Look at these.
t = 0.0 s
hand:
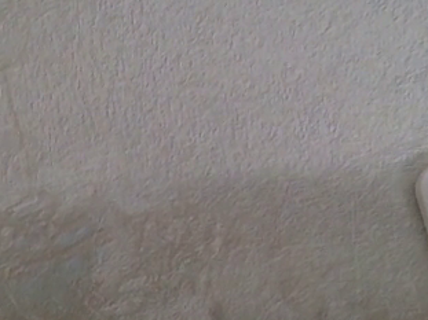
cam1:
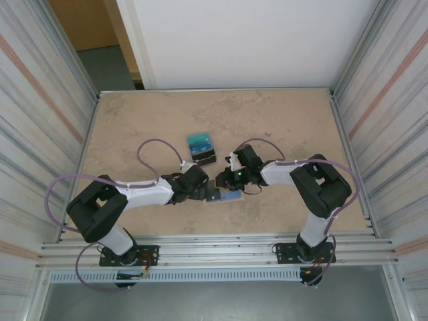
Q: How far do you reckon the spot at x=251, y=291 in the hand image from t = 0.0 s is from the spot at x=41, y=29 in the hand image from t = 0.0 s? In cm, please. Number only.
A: 6.4
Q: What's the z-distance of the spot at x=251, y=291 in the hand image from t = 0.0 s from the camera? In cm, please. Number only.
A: 9.9
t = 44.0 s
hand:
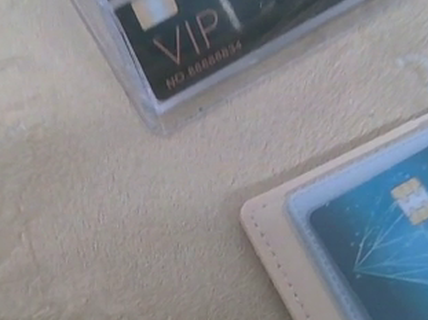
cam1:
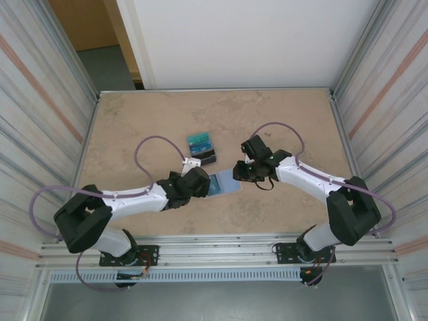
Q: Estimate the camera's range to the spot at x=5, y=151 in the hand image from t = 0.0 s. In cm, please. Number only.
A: 10.0
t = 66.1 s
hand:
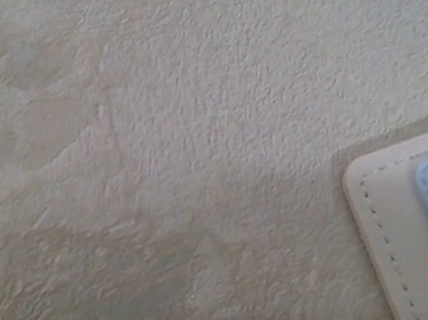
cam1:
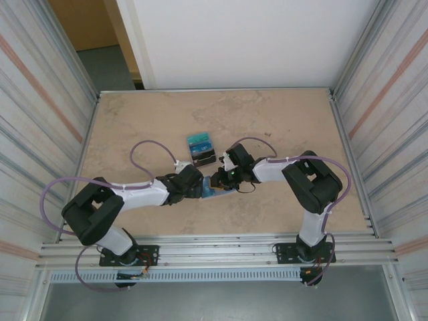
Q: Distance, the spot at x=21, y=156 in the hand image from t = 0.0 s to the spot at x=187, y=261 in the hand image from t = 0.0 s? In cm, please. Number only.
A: 3.7
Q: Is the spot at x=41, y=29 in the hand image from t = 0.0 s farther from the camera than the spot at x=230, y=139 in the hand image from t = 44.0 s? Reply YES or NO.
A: NO.
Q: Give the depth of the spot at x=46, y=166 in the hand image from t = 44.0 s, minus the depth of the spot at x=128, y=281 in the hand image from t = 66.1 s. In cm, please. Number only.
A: 6.1
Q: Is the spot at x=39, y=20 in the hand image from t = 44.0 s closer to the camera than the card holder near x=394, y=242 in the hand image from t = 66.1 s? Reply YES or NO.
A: NO.
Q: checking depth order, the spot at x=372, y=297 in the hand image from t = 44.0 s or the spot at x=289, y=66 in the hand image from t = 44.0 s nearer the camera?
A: spot at x=372, y=297 in the hand image from t = 44.0 s
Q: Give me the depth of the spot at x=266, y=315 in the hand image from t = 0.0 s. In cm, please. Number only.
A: 9.9
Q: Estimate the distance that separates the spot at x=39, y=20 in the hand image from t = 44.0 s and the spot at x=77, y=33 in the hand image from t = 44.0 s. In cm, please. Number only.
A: 1.5
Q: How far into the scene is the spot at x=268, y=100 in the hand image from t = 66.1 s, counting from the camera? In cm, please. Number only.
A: 10.5
